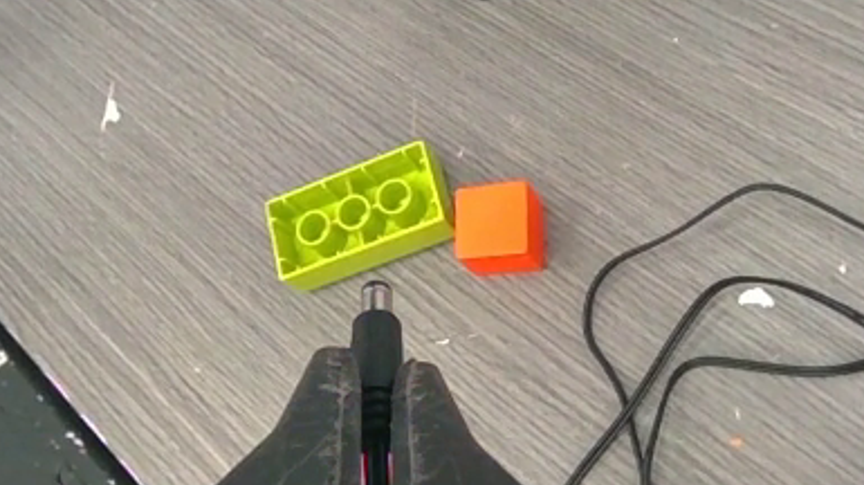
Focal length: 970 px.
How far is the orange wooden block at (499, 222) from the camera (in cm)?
32.3
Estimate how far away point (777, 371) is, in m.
0.297
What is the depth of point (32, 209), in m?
0.428
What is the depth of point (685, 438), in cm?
30.3
